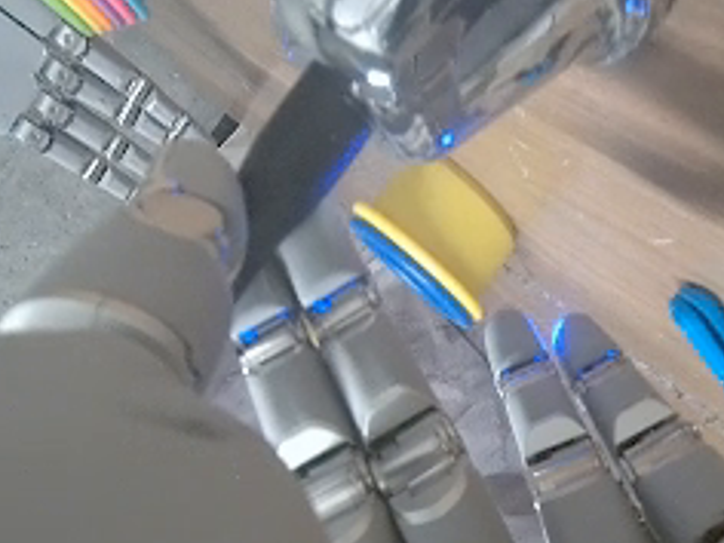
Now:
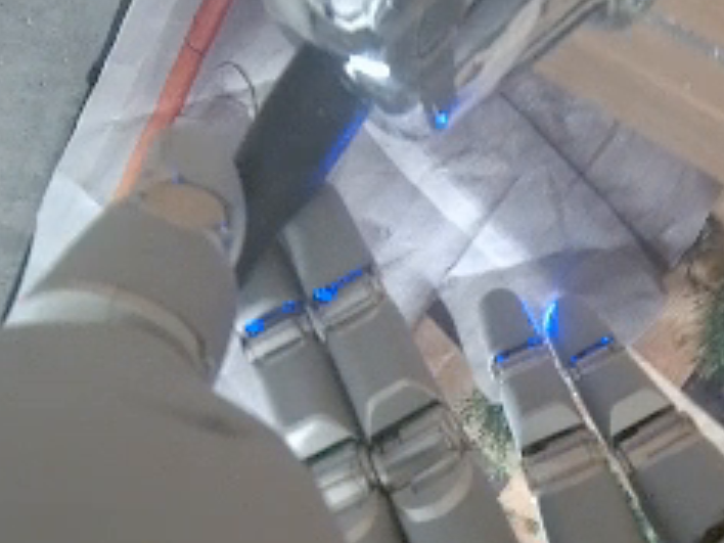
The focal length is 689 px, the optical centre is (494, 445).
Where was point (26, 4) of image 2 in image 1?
[69, 203]
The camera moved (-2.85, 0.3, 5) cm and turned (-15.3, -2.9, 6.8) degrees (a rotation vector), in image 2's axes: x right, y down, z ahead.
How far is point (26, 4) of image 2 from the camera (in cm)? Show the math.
Match in image 1: (69, 203)
Lens distortion: small, but non-square pixels can throw off triangulation
Depth ≈ 80.5 cm
